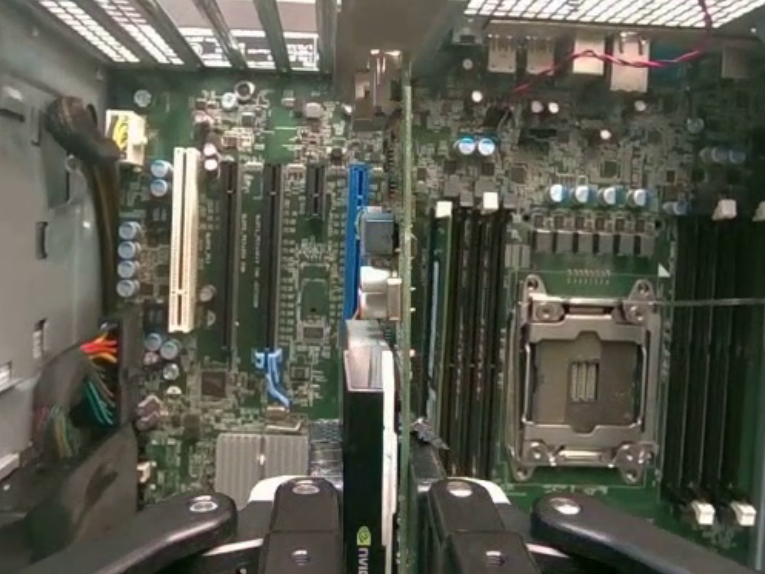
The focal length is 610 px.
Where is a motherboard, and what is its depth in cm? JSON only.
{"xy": [588, 211], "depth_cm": 29.7}
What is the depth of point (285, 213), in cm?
29.4
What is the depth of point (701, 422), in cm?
29.9
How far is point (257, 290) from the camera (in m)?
0.29
